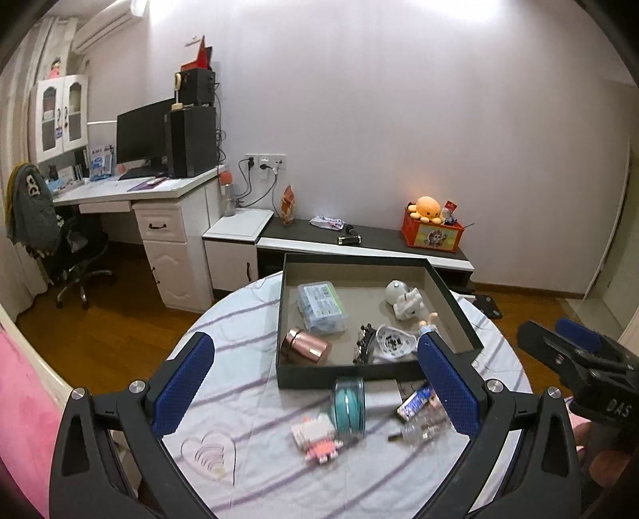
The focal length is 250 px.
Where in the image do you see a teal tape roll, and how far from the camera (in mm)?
(349, 411), 218 mm

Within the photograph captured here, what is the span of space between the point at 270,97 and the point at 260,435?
4.768 ft

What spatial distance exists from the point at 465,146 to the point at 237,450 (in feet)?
5.43

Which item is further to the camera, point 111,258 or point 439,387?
point 111,258

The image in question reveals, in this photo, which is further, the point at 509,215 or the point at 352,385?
the point at 509,215

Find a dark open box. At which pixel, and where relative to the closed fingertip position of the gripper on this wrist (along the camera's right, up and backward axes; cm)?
(306, 377), offset (-0.8, -9.5, -12.7)

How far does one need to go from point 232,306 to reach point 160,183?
3.266 feet

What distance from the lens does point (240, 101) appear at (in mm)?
1149

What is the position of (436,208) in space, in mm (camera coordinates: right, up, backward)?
(657, 288, -1178)

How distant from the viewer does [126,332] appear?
107.8cm

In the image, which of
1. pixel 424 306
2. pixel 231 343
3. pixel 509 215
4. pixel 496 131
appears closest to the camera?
pixel 231 343

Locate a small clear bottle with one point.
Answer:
(419,430)

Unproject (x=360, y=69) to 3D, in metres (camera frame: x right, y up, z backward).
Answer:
(0.256, 1.053, -1.015)

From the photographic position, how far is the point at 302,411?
25.0 cm

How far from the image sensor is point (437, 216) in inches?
47.44

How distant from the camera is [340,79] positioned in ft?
3.47

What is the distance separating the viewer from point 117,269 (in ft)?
5.06

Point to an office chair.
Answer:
(76,255)

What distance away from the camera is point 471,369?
7.2 cm

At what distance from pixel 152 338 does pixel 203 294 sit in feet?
1.31

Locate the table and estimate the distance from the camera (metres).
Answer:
[248, 403], 0.250 metres

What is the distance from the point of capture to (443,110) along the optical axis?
3.520 feet

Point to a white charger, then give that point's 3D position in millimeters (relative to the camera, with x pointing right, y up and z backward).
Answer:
[393, 342], at (107, -106, -304)
